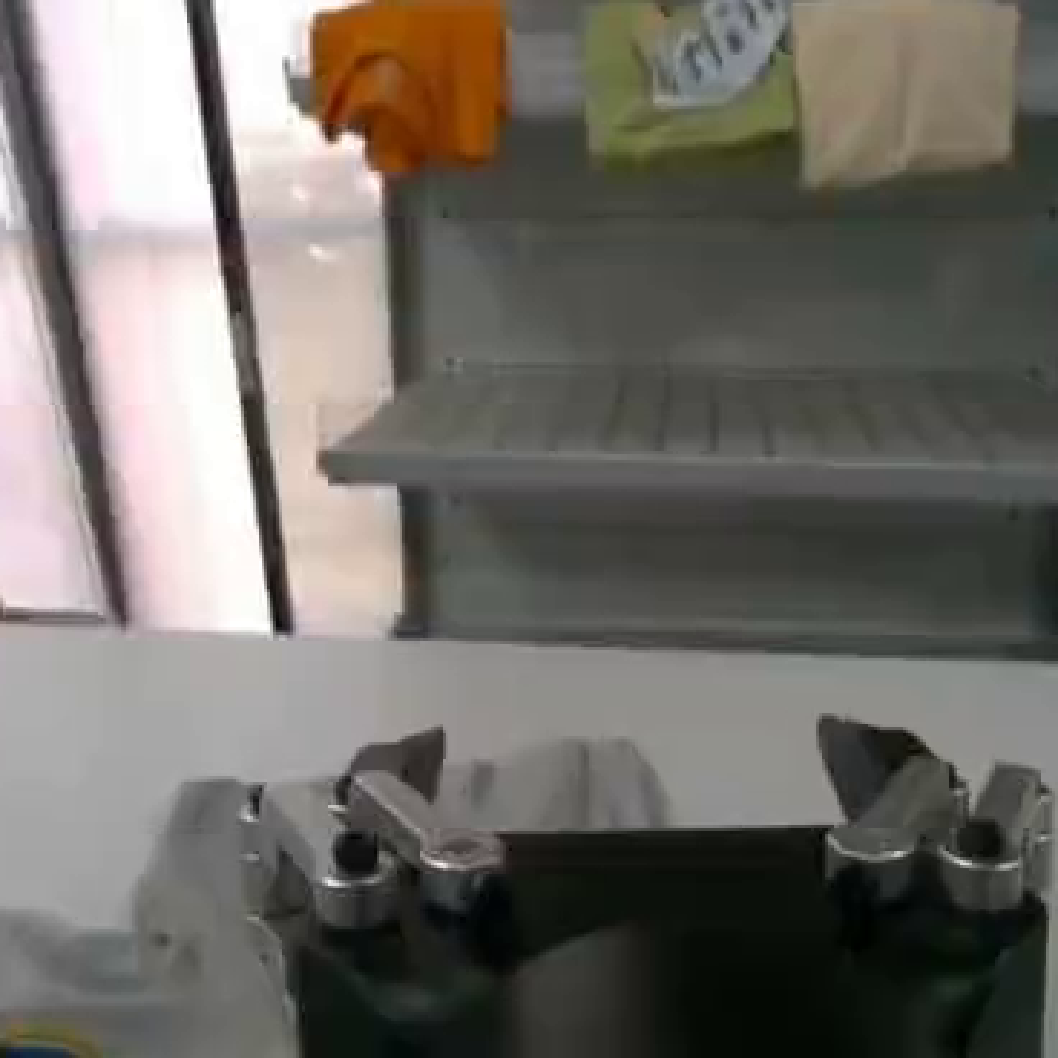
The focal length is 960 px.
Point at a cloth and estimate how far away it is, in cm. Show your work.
Location: (907, 64)
Edge pixels: (797, 93), (1013, 93)
Size in the image = 1013 - 797 = 216 px
Physical size ≈ 18.9 cm
Distance from the camera = focal length · physical size / size in the image = 960 · 18.9 / 216 = 84.0 cm
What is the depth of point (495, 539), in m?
1.408
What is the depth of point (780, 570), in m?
1.370
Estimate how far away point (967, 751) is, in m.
0.379
